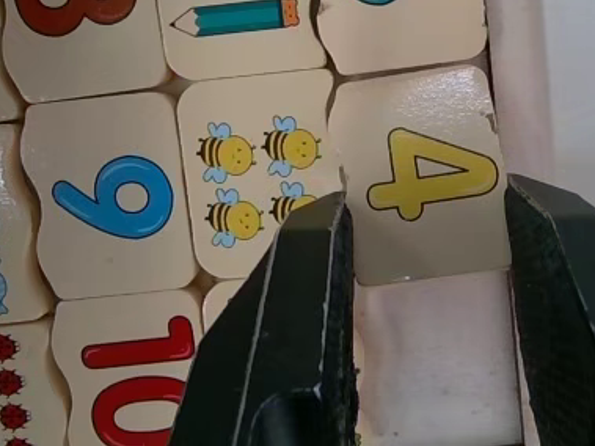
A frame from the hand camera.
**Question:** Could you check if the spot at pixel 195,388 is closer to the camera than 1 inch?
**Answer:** No

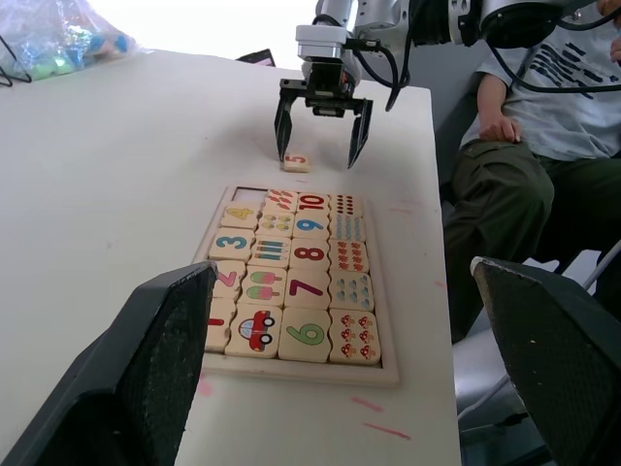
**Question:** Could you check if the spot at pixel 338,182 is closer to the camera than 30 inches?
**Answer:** Yes

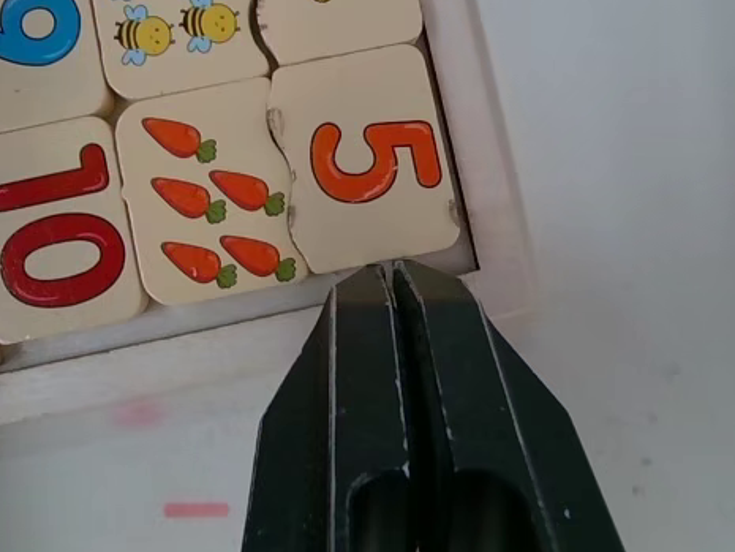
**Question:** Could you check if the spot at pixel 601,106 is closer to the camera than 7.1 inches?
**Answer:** Yes

